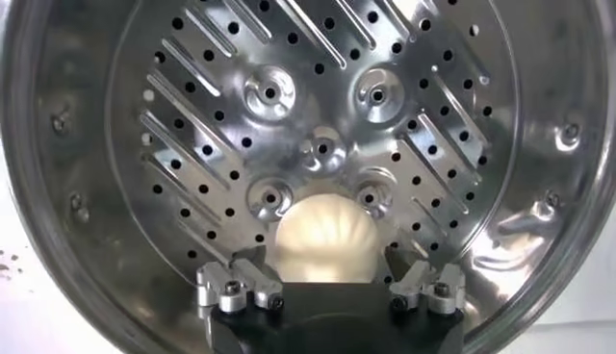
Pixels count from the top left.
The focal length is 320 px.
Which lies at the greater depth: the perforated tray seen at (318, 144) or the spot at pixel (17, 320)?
the spot at pixel (17, 320)
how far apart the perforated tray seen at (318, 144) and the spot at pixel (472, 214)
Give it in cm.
13 centimetres
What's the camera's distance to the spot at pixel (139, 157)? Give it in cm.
21 centimetres
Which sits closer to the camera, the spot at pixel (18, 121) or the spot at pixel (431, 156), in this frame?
the spot at pixel (18, 121)
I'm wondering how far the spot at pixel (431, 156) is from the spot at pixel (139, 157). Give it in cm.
20 centimetres
